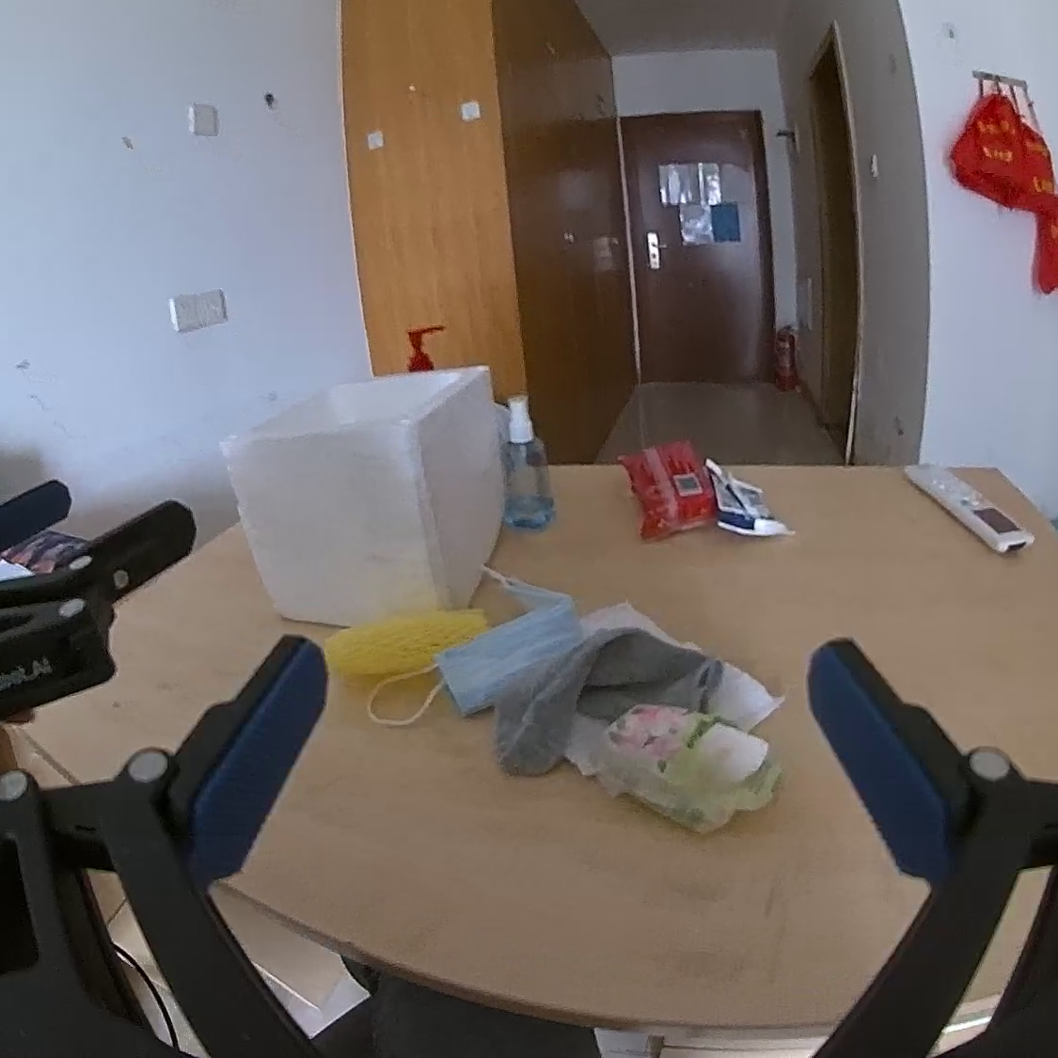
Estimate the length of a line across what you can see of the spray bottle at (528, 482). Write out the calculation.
Physical size: about 12.6 cm
Edges: (528, 398), (528, 529)
Apparent size = 529 - 398 = 131 px
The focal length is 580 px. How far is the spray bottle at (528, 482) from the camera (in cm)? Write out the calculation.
Distance from the camera = focal length * physical size / apparent size = 580 * 12.6 / 131 = 55.8 cm
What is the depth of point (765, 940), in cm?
17.0
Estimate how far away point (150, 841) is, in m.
0.05
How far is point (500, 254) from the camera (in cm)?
172.0
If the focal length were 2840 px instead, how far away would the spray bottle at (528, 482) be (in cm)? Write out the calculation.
Distance from the camera = focal length * physical size / apparent size = 2840 * 12.6 / 131 = 273.2 cm
